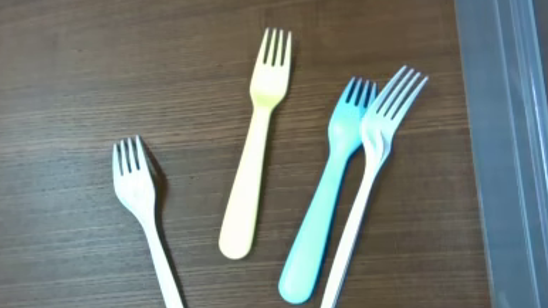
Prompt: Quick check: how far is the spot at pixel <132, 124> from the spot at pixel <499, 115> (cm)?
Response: ~25.1 cm

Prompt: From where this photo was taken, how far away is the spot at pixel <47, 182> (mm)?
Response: ~330 mm

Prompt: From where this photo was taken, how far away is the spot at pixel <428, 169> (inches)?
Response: ~12.5 in

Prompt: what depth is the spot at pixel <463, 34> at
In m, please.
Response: ~0.337 m

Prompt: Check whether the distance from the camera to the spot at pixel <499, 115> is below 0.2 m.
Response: no

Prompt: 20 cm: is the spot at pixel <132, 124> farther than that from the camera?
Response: yes

